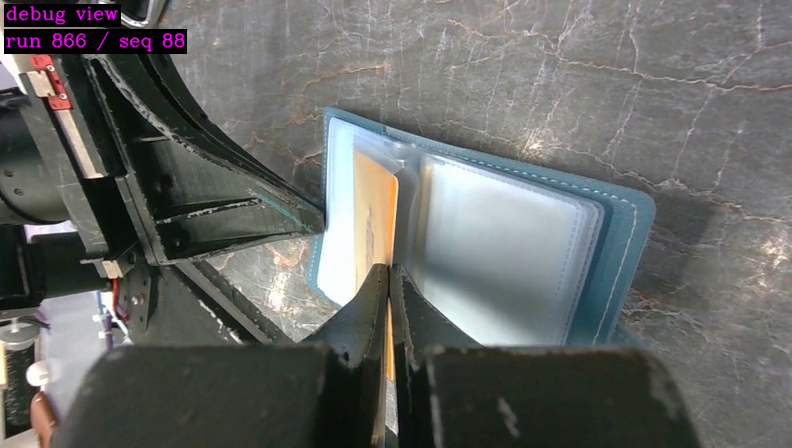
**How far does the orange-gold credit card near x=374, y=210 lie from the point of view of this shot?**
approximately 6.7 inches

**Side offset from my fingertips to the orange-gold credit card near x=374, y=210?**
left 0.3 inches

